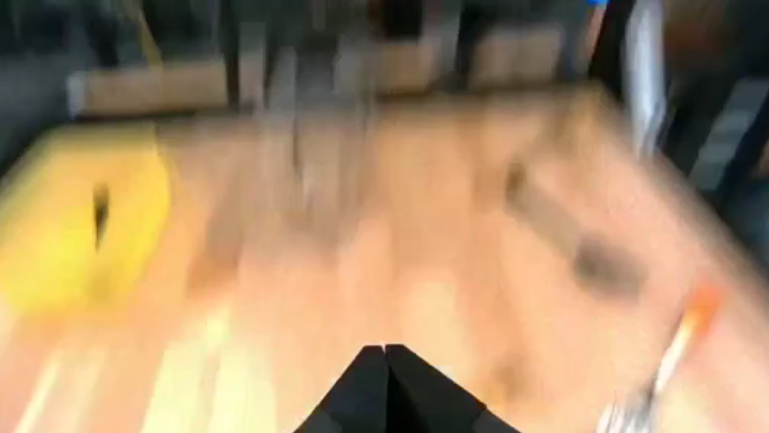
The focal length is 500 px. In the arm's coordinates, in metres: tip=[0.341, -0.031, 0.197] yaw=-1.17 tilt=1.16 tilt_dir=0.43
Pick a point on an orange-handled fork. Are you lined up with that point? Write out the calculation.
Orange-handled fork: at (625, 427)
Where the gripper would land if lowered straight down: below the image
Gap right in the image ≈ 0.158 m
Gap up in the image ≈ 0.095 m
Image right, in the arm's axes = (cos(yaw), sin(yaw)) = (cos(-1.17), sin(-1.17)) = (0.390, -0.921)
Image up, in the arm's axes = (-sin(yaw), cos(yaw)) = (0.921, 0.390)
Move = gap right · image right + gap up · image up = 0.158 · (0.390, -0.921) + 0.095 · (0.921, 0.390) = (0.149, -0.108) m
New position = tip + move = (0.341, -0.031) + (0.149, -0.108) = (0.490, -0.139) m
Length of the move = √(0.149² + (-0.108)²) = 0.184 m
Lined up (within 0.02 m)? 0.184 ≥ 0.02, so no
